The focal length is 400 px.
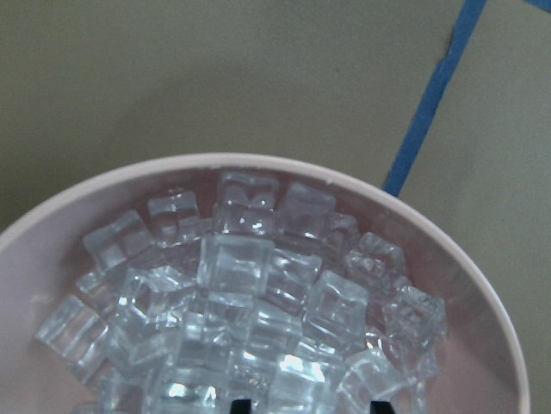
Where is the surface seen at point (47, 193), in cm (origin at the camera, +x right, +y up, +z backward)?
(-12.1, 0.6, -21.0)

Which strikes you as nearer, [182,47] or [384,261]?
[384,261]

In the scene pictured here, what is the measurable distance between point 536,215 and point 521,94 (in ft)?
0.220

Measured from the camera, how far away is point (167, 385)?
0.166 m

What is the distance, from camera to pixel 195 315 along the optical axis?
166mm

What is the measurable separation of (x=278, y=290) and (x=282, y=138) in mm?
82

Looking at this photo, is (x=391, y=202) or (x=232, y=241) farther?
(x=232, y=241)

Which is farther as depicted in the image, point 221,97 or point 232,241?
point 221,97

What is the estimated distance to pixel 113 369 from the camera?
0.177 meters

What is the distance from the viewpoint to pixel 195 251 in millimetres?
172

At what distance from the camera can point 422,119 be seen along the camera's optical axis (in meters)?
0.207

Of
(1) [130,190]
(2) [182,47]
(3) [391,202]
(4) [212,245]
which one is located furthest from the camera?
(2) [182,47]

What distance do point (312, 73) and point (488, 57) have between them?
0.090m

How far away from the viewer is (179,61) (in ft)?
0.649

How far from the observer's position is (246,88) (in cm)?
20.1

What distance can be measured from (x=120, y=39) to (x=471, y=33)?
0.174m

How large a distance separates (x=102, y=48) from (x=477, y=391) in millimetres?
226

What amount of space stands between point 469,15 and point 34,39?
215 millimetres

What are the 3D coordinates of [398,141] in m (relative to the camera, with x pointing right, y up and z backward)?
(0.064, 0.034, -0.209)

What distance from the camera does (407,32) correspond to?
0.198m

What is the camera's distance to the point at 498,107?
0.679ft

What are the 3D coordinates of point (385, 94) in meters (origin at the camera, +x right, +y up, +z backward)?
(0.056, 0.057, -0.204)

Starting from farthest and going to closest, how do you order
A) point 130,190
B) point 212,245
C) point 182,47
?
point 182,47, point 212,245, point 130,190
